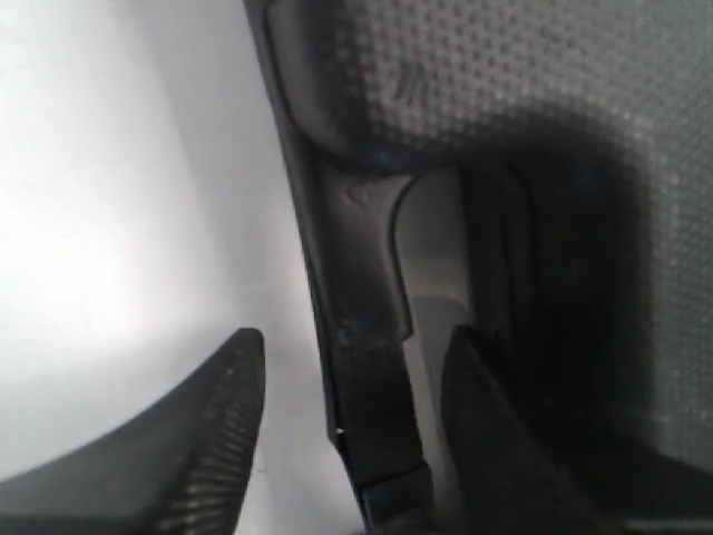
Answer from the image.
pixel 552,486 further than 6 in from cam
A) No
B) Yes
A
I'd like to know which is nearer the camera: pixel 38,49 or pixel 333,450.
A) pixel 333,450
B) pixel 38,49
B
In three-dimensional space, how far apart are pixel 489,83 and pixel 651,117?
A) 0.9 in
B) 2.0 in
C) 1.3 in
A
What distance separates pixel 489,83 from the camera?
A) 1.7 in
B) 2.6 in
B
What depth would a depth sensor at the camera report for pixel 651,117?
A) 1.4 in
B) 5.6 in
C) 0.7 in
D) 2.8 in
D
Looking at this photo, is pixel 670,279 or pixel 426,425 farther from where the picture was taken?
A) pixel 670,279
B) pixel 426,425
B
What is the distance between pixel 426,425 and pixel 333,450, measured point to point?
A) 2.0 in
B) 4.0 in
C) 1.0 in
C
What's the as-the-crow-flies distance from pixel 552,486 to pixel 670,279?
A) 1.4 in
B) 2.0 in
A
